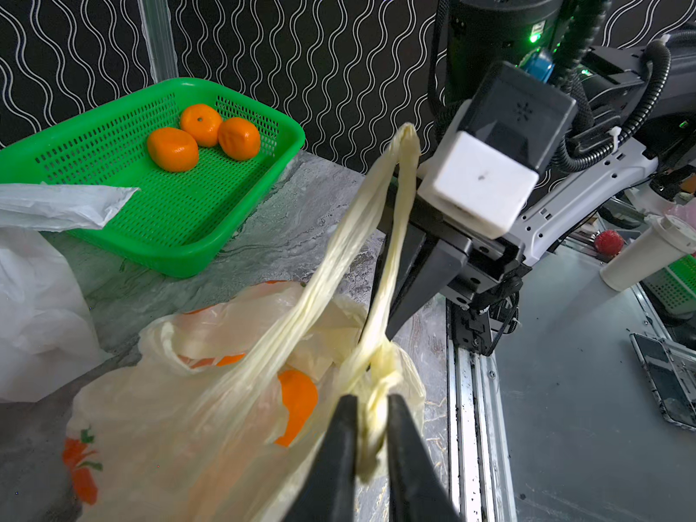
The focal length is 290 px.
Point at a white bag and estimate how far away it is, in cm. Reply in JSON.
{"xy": [30, 332], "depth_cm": 25.8}
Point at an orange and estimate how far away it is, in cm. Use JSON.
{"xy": [201, 120], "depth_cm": 55.1}
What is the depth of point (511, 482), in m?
0.386
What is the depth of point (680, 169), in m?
0.351
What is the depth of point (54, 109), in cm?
50.0
